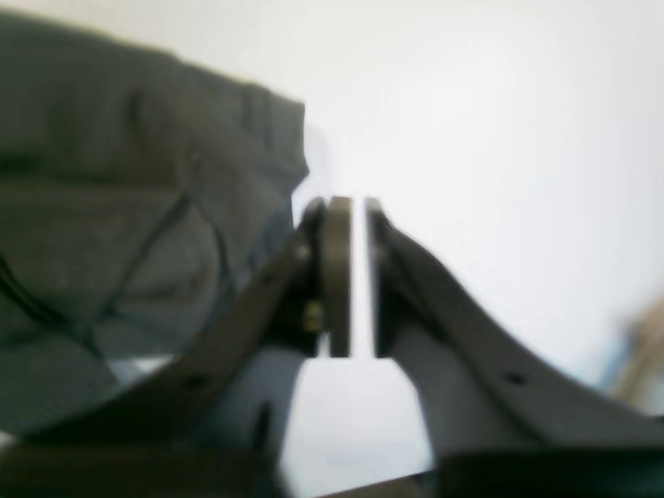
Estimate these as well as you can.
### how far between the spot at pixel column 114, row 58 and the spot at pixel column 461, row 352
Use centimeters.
18.2

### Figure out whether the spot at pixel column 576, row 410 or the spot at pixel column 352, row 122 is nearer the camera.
spot at pixel column 576, row 410

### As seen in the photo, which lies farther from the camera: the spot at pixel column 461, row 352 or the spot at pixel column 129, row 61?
spot at pixel column 129, row 61

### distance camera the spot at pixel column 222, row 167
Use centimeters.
19.5

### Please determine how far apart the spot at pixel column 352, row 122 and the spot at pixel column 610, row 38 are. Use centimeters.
23.4

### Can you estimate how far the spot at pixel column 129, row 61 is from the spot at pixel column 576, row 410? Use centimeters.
19.7

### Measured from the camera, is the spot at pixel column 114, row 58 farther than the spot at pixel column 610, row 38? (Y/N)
N.

